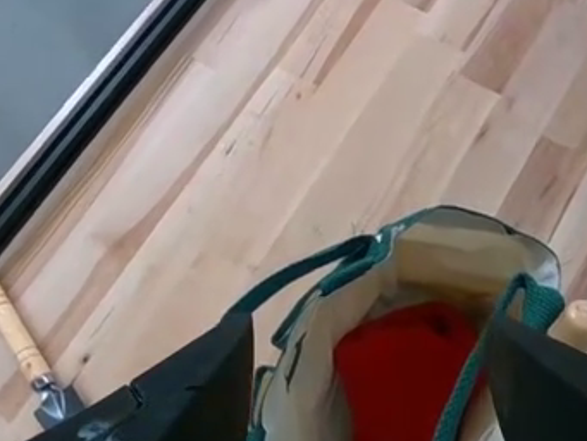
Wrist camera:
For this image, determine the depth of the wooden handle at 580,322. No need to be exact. 213 millimetres
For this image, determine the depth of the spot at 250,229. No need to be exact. 439 millimetres
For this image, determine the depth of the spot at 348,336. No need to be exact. 354 millimetres
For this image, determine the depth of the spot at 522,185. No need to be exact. 429 millimetres
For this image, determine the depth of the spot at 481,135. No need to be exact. 449 millimetres
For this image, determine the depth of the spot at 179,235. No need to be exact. 443 millimetres
